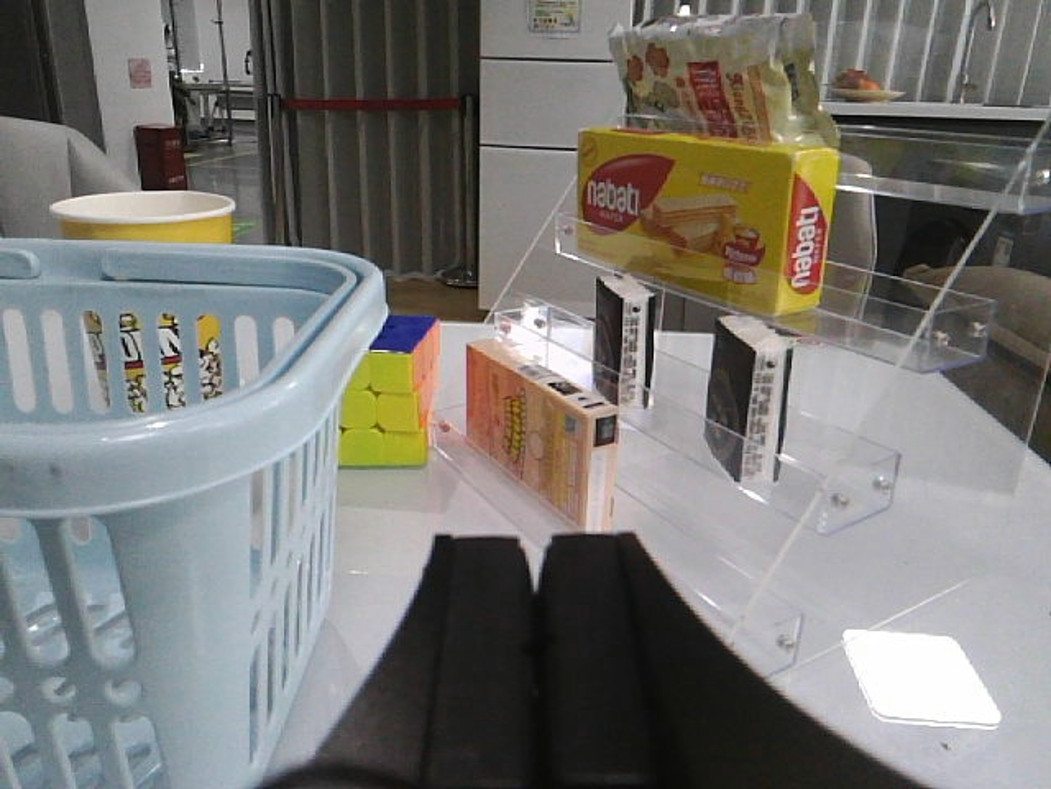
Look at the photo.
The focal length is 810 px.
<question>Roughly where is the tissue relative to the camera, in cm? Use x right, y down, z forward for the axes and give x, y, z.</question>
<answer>11.4, 1.2, 40.5</answer>
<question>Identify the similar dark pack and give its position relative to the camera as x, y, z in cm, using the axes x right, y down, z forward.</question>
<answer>6.1, -2.0, 48.9</answer>
